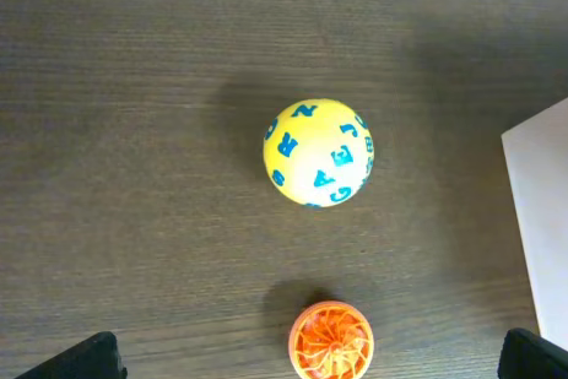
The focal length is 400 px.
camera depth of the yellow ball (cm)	21.6
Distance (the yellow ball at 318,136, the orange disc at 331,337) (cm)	11.8
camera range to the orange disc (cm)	23.7
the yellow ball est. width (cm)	6.3
